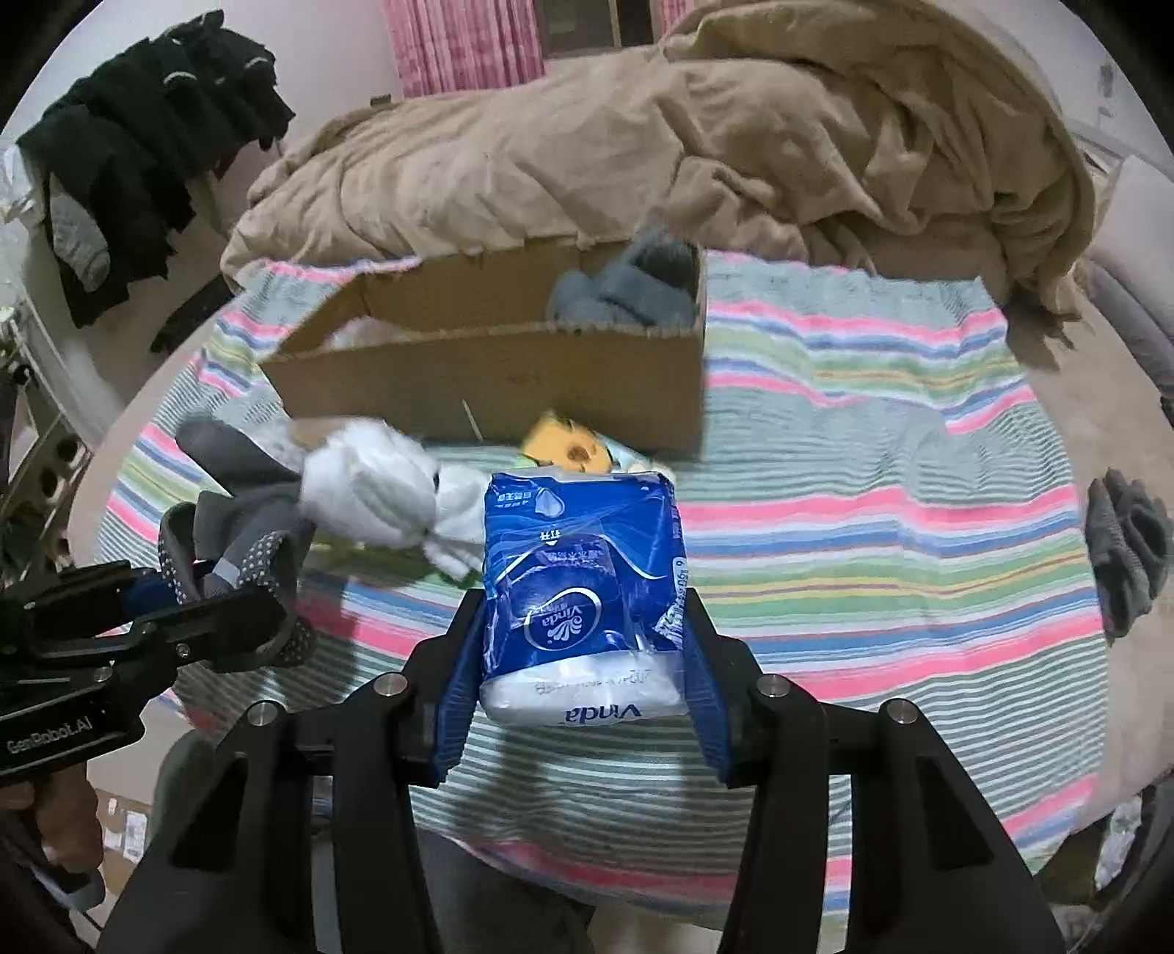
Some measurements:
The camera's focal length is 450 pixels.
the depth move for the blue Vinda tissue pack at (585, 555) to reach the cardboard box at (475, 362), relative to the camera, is farther
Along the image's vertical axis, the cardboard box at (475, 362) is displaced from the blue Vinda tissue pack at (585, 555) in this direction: up.
